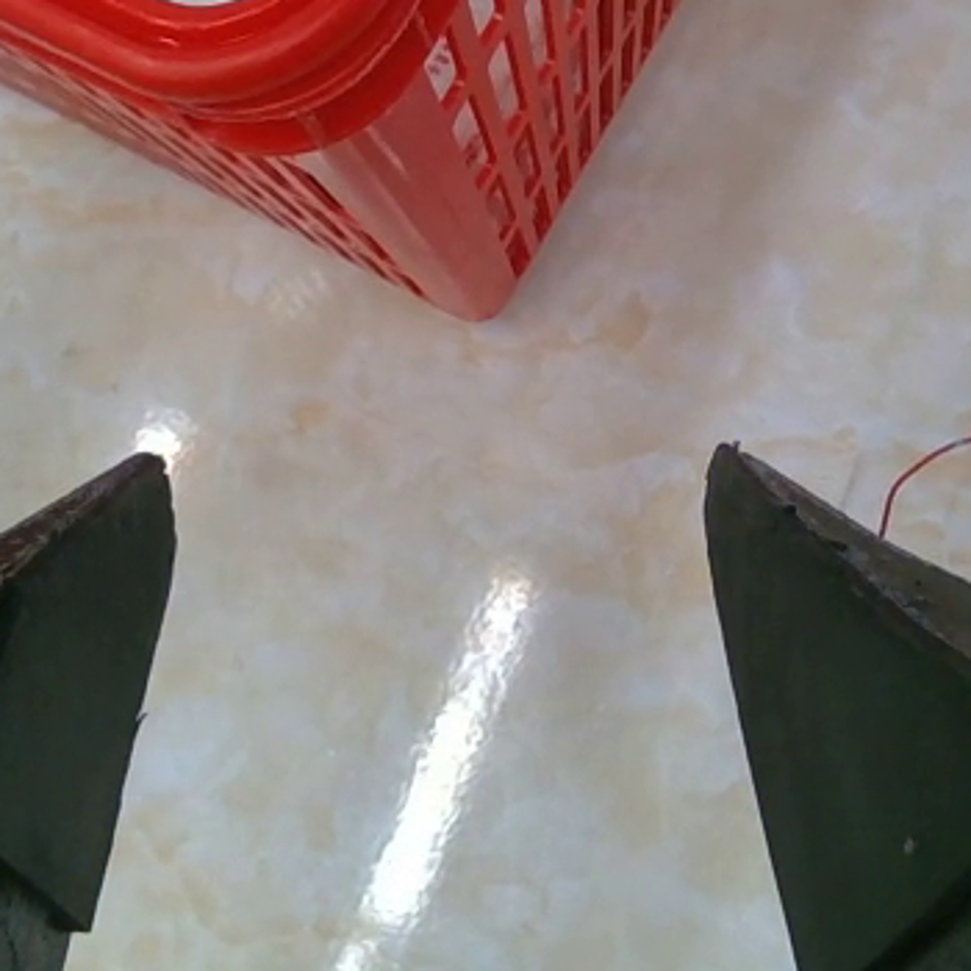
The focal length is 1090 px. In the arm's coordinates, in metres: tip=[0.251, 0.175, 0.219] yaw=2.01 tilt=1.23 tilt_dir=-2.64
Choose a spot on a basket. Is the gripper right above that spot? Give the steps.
Basket: pixel (434, 140)
Spot straight below the gripper: (568, 615)
Error right in the image ≈ -0.010 m
Error up in the image ≈ 0.075 m
Image right, in the arm's axes = (cos(yaw), sin(yaw)) = (cos(2.01), sin(2.01)) = (-0.425, 0.905)
Image up, in the arm's axes = (-sin(yaw), cos(yaw)) = (-0.905, -0.425)
Move = error right × image right + error up × image up = -0.010 × (-0.425, 0.905) + 0.075 × (-0.905, -0.425) = (-0.064, -0.041) m
Goal = tip + move = (0.251, 0.175) + (-0.064, -0.041) = (0.187, 0.134) m
Length of the move = √((-0.064)² + (-0.041)²) = 0.076 m
Lined up (within 0.02 m)? 0.076 ≥ 0.02, so no
